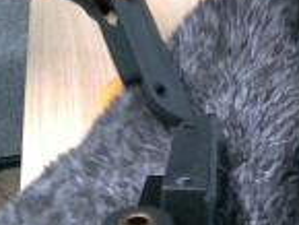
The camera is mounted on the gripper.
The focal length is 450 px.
[INFO] depth of the spot at pixel [9, 32]: 1.57 m.
[INFO] the spot at pixel [192, 66] depth: 0.13 m.
[INFO] the spot at pixel [190, 0] depth from viewpoint: 0.37 m.
[INFO] depth excess of the spot at pixel [28, 172] over the spot at pixel [296, 7]: 0.12 m.
[INFO] the spot at pixel [48, 110] observed depth: 0.30 m.
[INFO] distance camera to the spot at pixel [54, 196]: 0.13 m.
[INFO] 3D distance between the spot at pixel [296, 7] and the spot at pixel [28, 172]: 0.19 m.
